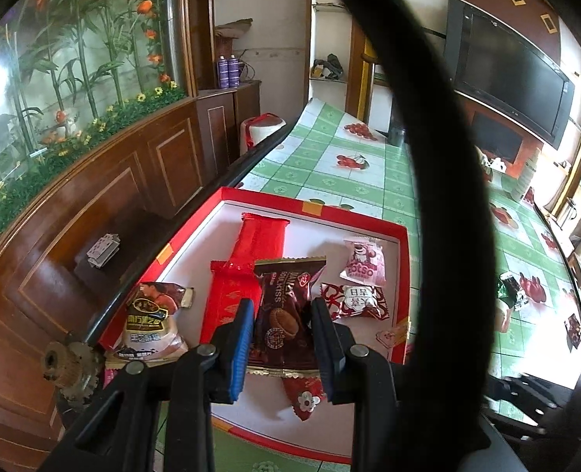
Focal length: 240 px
Q: Is the pink Lotso packet located at (362, 265) in front of the point at (284, 394), as seen from the camera? True or false?
A: false
Q: Is the red-and-white packet located at (355, 302) in front of the brown biscuit packet located at (285, 320), as seen from the camera? True or false?
A: false
Q: Is the point at (108, 310) in front of the point at (189, 152), as seen from the camera? True or false?
A: true
Q: Is the point at (392, 349) in front of the point at (282, 239), as seen from the camera? True or false?
A: true
Q: Is the point at (268, 113) in front of the point at (331, 241), as seen from the camera? True or false?
A: false
Q: Compute the norm of the vector from the pink Lotso packet located at (362, 265) to the brown biscuit packet located at (285, 320).
A: 14.9 centimetres
